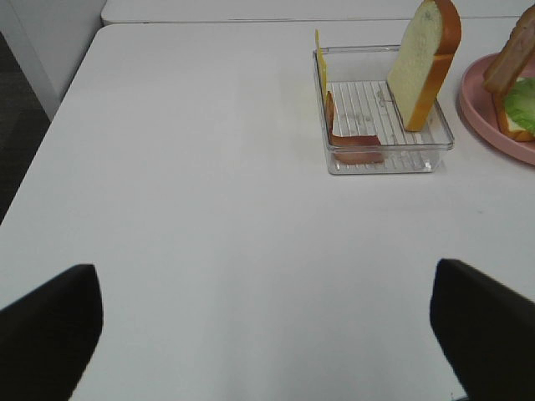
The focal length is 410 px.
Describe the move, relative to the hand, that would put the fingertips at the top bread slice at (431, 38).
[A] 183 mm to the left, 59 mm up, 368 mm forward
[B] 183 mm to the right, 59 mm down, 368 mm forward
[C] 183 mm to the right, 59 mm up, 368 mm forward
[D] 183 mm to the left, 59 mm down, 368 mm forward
C
